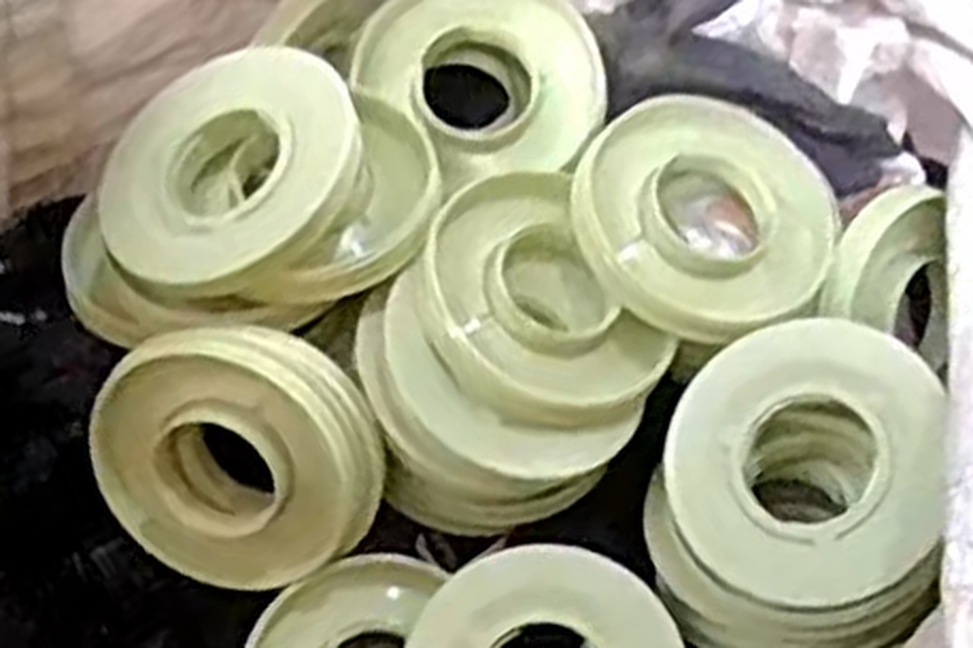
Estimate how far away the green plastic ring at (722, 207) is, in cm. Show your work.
Opposite edges: (570, 217), (840, 217)
Physical size: about 13.1 cm
Apparent size = 840 - 570 = 270 px
Focal length: about 1390 px
Distance from the camera = focal length * physical size / apparent size = 1390 * 13.1 / 270 = 67.4 cm
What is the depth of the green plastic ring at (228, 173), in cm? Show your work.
Opposite edges: (101, 173), (358, 173)
Physical size: about 11.8 cm
Apparent size = 358 - 101 = 257 px
Distance from the camera = focal length * physical size / apparent size = 1390 * 11.8 / 257 = 63.8 cm
